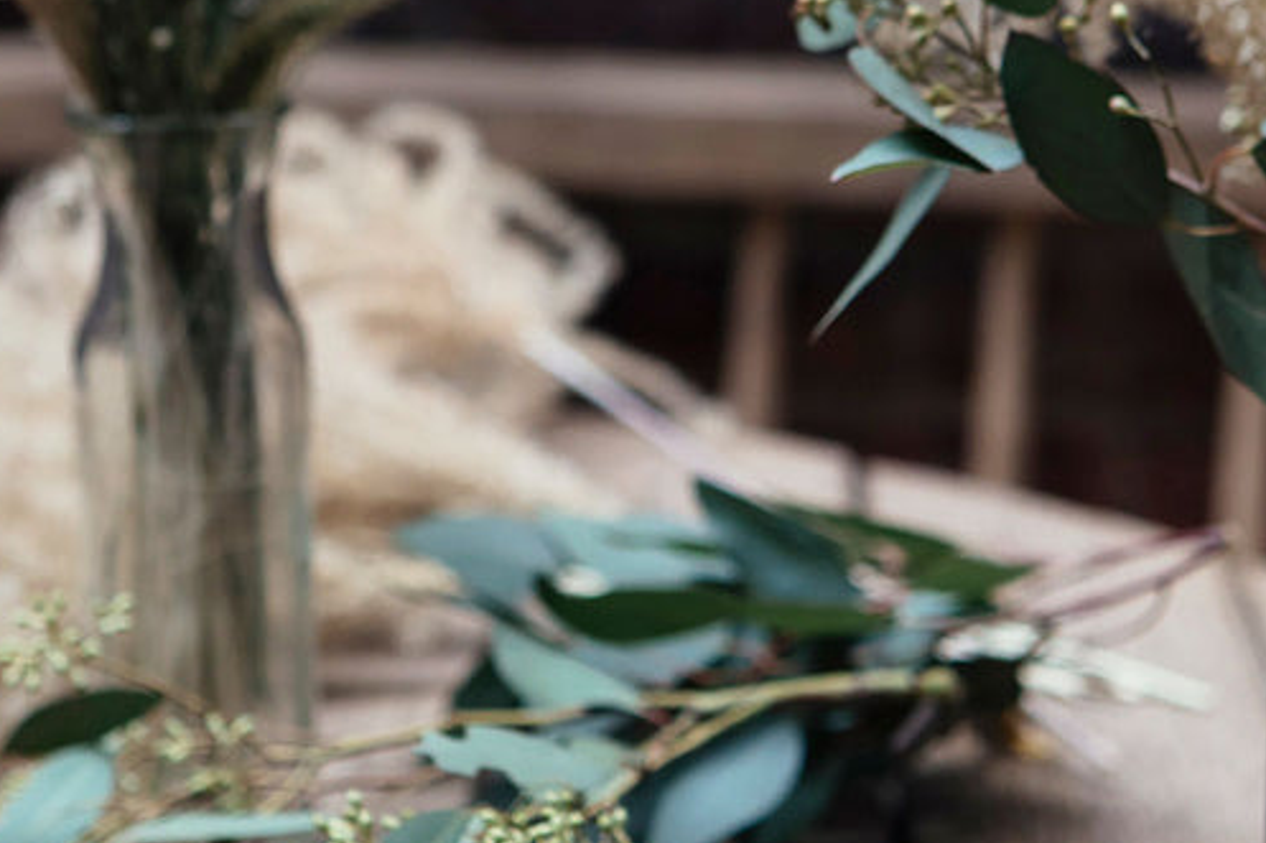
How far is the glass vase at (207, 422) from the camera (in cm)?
94.6
